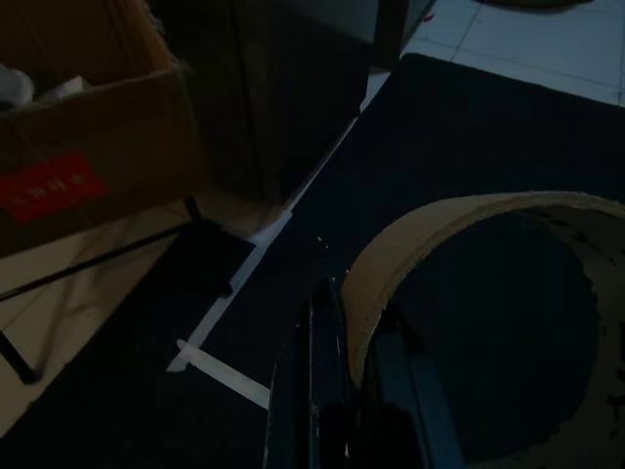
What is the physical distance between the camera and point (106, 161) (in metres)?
0.41

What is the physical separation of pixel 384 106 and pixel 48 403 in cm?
110.6

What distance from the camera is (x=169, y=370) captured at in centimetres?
76.2

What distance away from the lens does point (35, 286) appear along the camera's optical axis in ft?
2.29

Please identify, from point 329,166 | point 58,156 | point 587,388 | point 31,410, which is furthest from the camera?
point 329,166

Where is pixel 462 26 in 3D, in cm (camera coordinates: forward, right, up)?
(147.6, 55.3, 74.5)

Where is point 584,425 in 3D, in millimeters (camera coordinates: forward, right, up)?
(111, 75, -55)

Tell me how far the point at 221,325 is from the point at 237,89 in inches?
18.27

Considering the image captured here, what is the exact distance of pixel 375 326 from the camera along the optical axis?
0.07m

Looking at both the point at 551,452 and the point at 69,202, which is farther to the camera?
the point at 69,202

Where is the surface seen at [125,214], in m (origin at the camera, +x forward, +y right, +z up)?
(0.486, -0.229, 0.017)

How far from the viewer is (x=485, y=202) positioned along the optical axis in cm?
7.4

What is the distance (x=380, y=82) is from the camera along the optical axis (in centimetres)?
129.5

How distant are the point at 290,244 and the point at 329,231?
0.326 ft

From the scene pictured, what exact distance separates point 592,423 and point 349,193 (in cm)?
92.0

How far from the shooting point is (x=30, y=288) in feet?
2.28

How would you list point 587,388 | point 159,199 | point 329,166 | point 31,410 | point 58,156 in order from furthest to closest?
point 329,166 > point 31,410 > point 159,199 > point 58,156 > point 587,388

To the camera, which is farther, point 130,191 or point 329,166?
point 329,166

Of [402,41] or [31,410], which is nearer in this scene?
[31,410]

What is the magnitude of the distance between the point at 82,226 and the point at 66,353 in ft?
1.50

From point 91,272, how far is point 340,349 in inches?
38.06

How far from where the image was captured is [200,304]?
84.4cm

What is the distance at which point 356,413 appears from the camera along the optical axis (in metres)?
0.07
